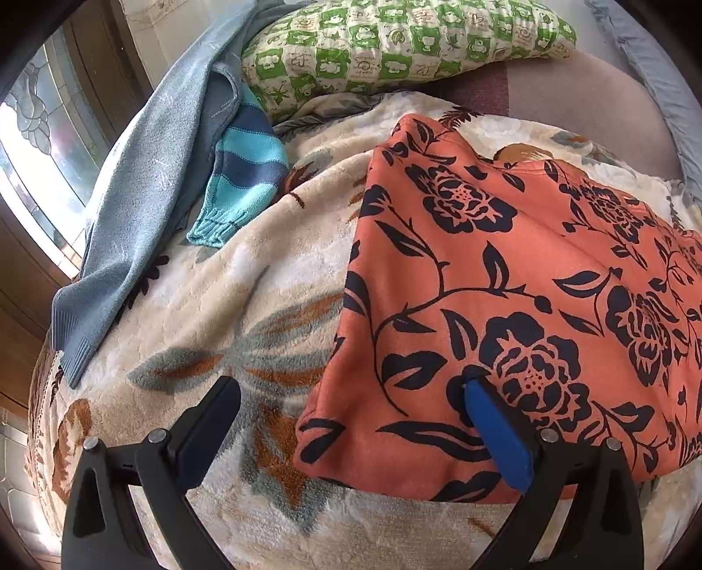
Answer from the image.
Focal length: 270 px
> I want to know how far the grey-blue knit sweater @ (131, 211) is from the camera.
21.4 cm
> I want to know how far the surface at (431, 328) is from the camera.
11.8 cm
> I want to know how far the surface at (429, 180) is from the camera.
17.8 cm
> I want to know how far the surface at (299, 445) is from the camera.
8.9 cm
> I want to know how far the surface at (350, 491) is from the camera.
10.0 cm
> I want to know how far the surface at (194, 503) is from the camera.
9.5 cm
